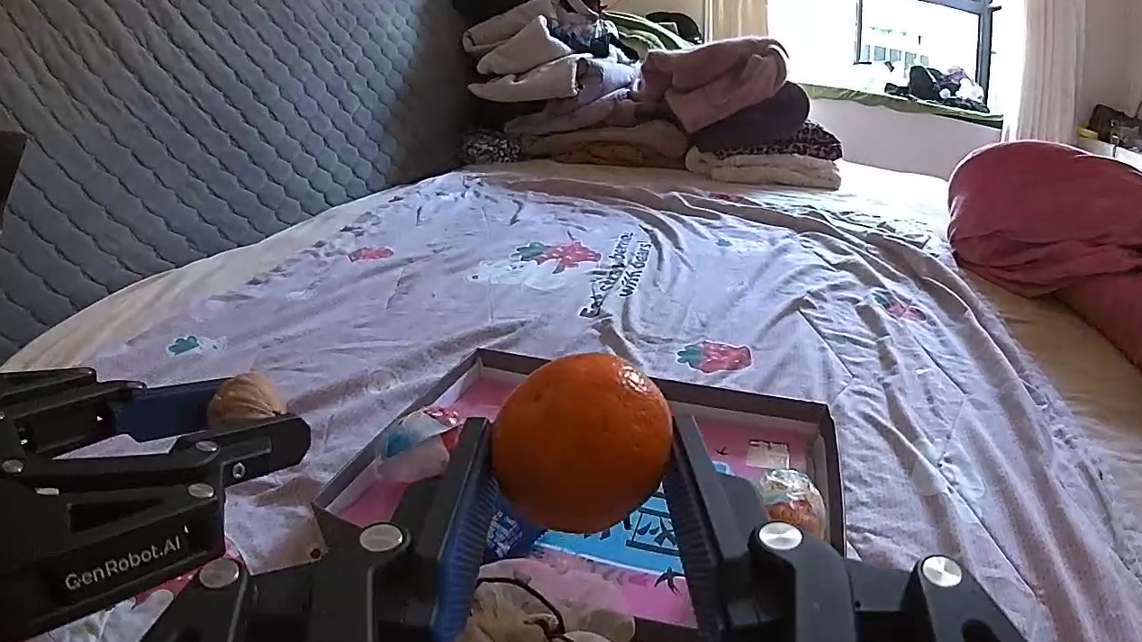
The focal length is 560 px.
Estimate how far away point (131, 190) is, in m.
0.604
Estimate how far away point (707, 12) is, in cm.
246.3
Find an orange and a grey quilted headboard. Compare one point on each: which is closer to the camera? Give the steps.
Orange: at (585, 429), depth ≈ 9.9 cm
Grey quilted headboard: at (200, 92), depth ≈ 70.3 cm
Compare the depths: 9.9 < 70.3
Closer: orange
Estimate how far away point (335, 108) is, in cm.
101.8
